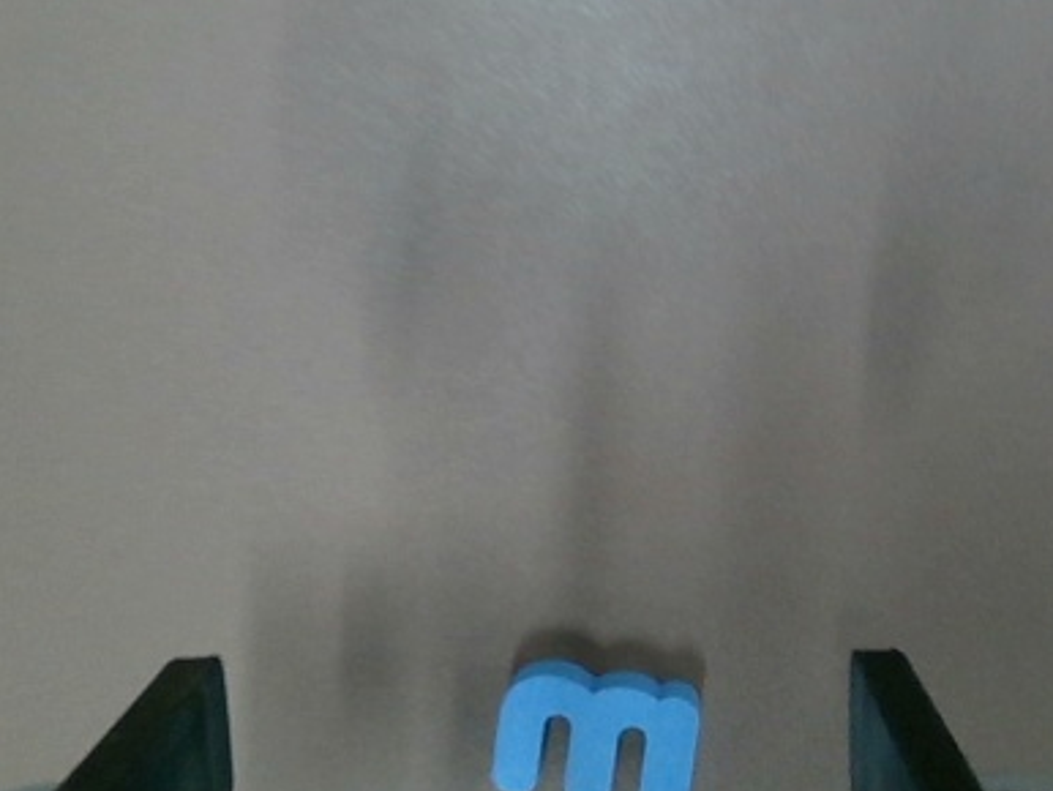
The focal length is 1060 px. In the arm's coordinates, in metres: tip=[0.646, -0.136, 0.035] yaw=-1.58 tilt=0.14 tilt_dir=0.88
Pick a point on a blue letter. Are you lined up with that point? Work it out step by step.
Blue letter: pixel (601, 705)
Where the gripper would land: (574, 592)
Offset right in the image ≈ 0.005 m
Offset up in the image ≈ -0.019 m
Image right, in the arm's axes = (cos(yaw), sin(yaw)) = (cos(-1.58), sin(-1.58)) = (-0.009, -1.000)
Image up, in the arm's axes = (-sin(yaw), cos(yaw)) = (1.000, -0.009)
Move = offset right · image right + offset up · image up = 0.005 · (-0.009, -1.000) + (-0.019) · (1.000, -0.009) = (-0.019, -0.005) m
New position = tip + move = (0.646, -0.136) + (-0.019, -0.005) = (0.627, -0.141) m
Length of the move = √((-0.019)² + (-0.005)²) = 0.01965 m
Lined up (within 0.02 m)? 0.01965 < 0.02, so yes
